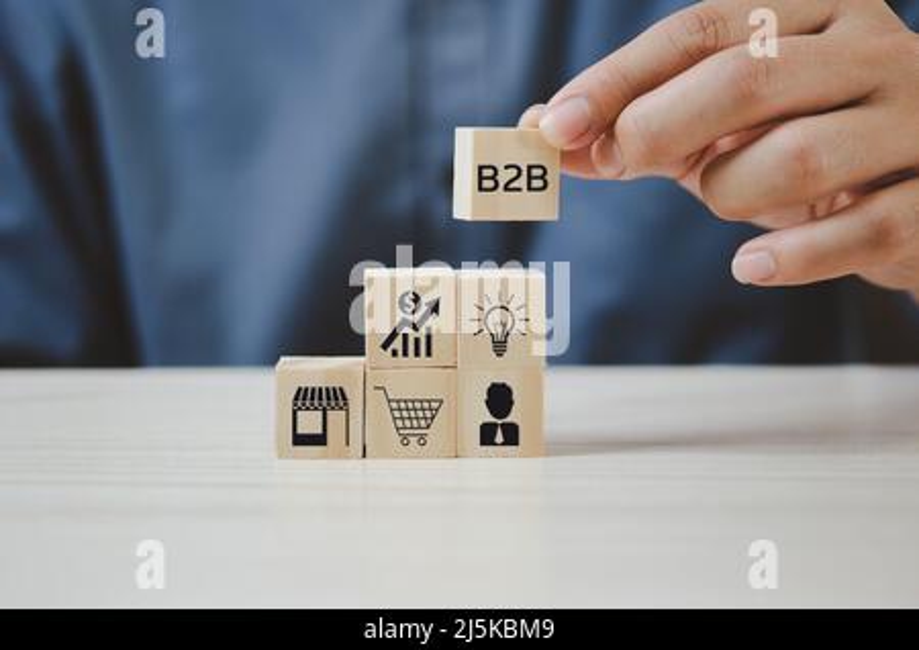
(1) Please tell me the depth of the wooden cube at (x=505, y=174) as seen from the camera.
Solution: Its depth is about 63.1 cm.
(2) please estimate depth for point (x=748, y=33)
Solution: Roughly 65.5 cm from the viewpoint.
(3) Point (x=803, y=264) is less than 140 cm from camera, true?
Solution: yes
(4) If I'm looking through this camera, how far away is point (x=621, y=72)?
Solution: Around 63.6 cm.
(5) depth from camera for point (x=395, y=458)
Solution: Depth: 61.5 cm.
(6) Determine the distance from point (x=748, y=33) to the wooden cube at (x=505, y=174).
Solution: Somewhere around 9.6 cm.
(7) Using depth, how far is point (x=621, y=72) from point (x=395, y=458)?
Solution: Best guess: 14.3 cm.
